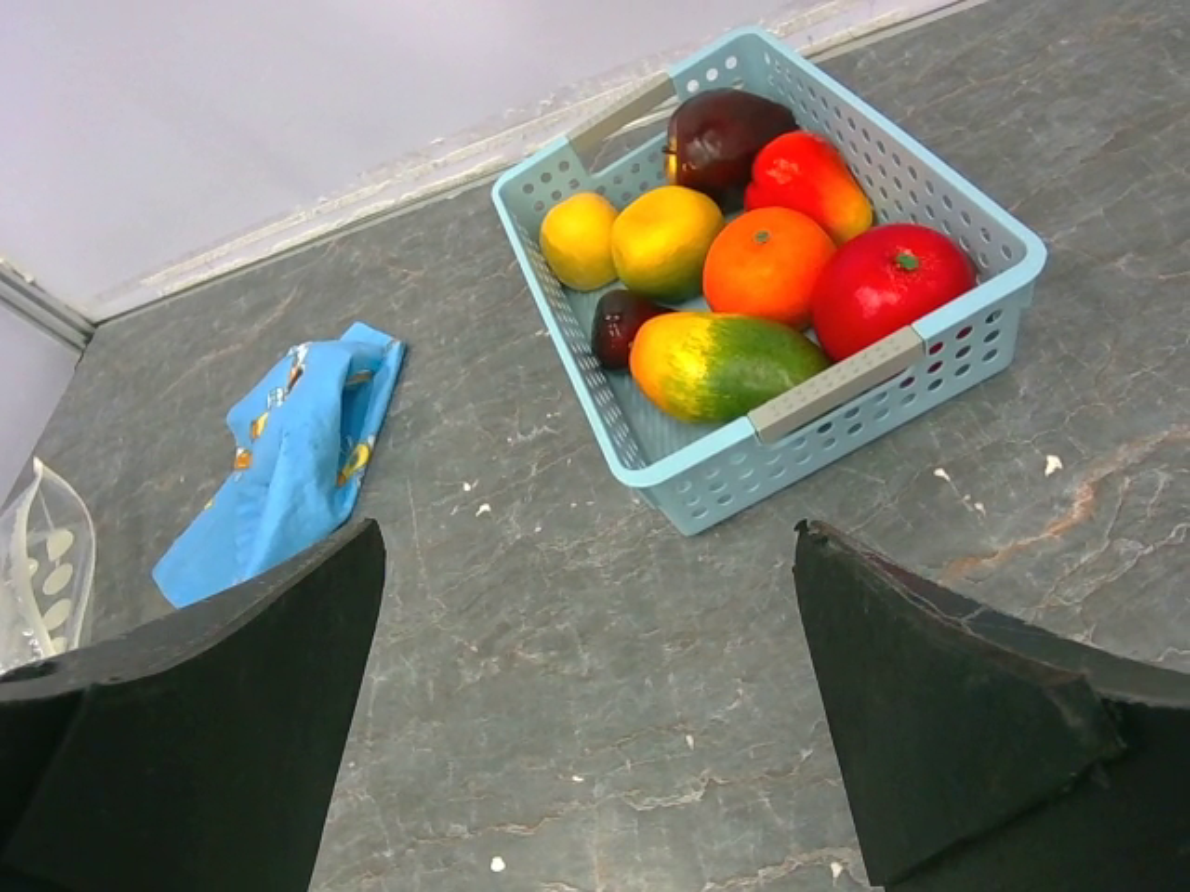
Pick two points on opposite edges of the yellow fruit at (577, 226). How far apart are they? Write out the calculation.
Physical span ≈ 6.4 cm
Edges: (576, 288), (579, 194)
Span in the image = √((579 - 576)² + (288 - 194)²) = 94 px
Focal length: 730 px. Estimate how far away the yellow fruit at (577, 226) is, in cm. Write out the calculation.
Distance = focal length · physical span / span in the image = 730 · 6.4 / 94 = 49.7 cm
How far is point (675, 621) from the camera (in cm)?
37.4
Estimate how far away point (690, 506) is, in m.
0.362
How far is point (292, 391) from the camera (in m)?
0.548
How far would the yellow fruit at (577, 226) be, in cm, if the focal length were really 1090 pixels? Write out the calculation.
Distance = focal length · physical span / span in the image = 1090 · 6.4 / 94 = 74.2 cm
